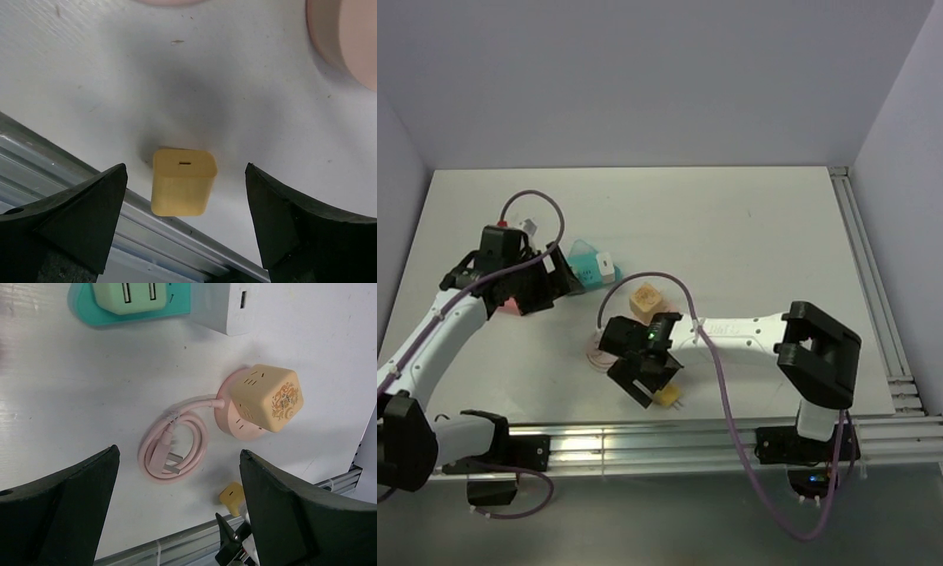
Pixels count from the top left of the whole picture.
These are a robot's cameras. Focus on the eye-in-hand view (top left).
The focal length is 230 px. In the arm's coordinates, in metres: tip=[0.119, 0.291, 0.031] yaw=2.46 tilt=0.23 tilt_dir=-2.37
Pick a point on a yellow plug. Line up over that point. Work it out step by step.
Yellow plug: at (184, 183)
Spot straight below the gripper: (184, 168)
Gap right in the image ≈ -0.001 m
Gap up in the image ≈ -0.007 m
Image right, in the arm's axes = (cos(yaw), sin(yaw)) = (cos(2.46), sin(2.46)) = (-0.777, 0.630)
Image up, in the arm's axes = (-sin(yaw), cos(yaw)) = (-0.630, -0.777)
Move = gap right · image right + gap up · image up = -0.001 · (-0.777, 0.630) + (-0.007) · (-0.630, -0.777) = (0.005, 0.005) m
New position = tip + move = (0.119, 0.291) + (0.005, 0.005) = (0.124, 0.296) m
Length of the move = √(0.005² + 0.005²) = 0.007 m
Lined up before moving (within 0.02 m)? 0.007 < 0.02, so yes
